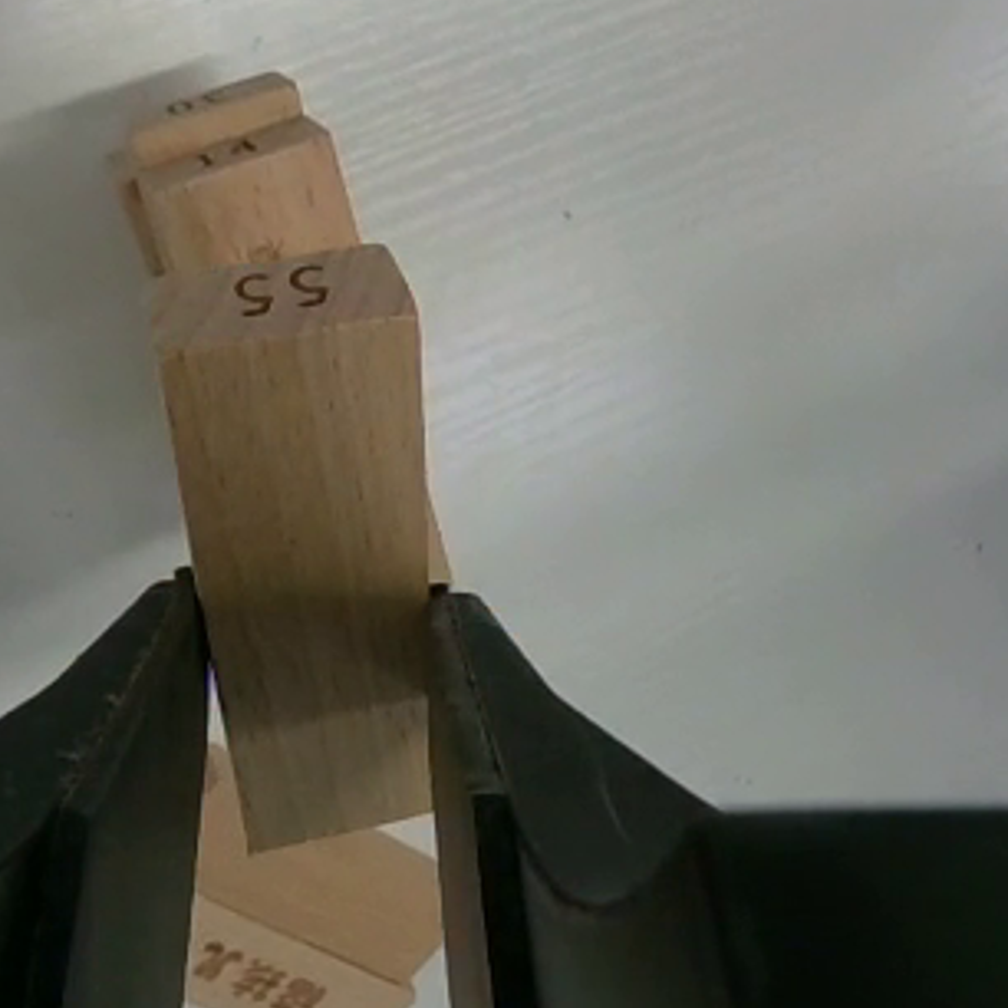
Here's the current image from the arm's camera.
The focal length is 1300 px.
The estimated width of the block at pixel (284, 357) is 2 cm.
